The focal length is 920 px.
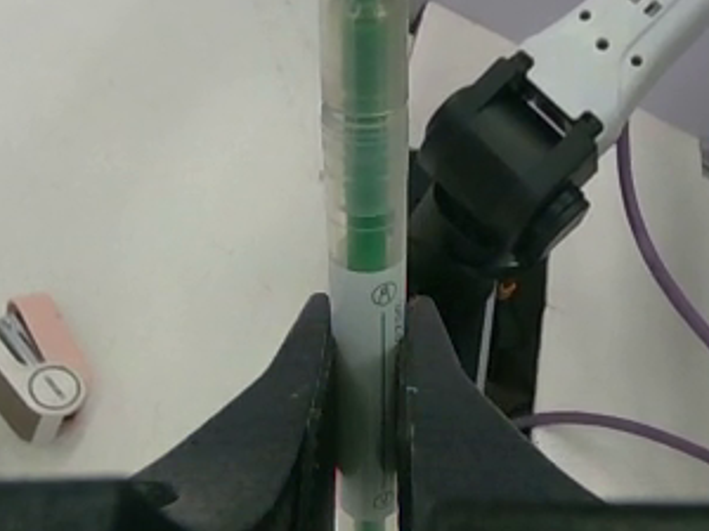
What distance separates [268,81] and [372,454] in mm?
522

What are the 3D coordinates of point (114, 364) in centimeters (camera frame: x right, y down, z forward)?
(-11.2, 4.6, 44.6)

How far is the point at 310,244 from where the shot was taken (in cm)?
54.5

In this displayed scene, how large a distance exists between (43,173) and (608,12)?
0.998 ft

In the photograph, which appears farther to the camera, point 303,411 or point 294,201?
point 294,201

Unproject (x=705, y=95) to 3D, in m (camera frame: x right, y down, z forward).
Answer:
(0.298, -0.144, 0.756)

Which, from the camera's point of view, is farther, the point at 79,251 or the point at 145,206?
the point at 145,206

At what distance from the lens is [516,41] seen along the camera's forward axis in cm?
76.2

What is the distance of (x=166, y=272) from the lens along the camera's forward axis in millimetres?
491

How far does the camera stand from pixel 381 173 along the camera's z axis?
0.112 meters

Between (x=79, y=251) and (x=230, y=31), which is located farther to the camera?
(x=230, y=31)

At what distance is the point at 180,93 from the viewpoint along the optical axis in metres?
0.580

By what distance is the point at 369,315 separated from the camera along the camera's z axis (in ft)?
0.391

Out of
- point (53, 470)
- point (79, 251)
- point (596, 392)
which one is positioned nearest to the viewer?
point (53, 470)

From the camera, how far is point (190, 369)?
46.1 cm

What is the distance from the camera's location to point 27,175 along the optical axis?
19.42 inches

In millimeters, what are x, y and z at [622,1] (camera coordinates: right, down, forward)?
(130, -129, 432)

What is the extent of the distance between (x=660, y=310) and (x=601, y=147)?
21.9 centimetres

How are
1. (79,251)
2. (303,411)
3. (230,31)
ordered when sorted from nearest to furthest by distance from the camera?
1. (303,411)
2. (79,251)
3. (230,31)

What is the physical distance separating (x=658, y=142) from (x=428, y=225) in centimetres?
34.7

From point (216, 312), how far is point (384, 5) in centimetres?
39.8

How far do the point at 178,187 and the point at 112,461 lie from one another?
0.173m

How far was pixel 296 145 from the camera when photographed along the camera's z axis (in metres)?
0.593
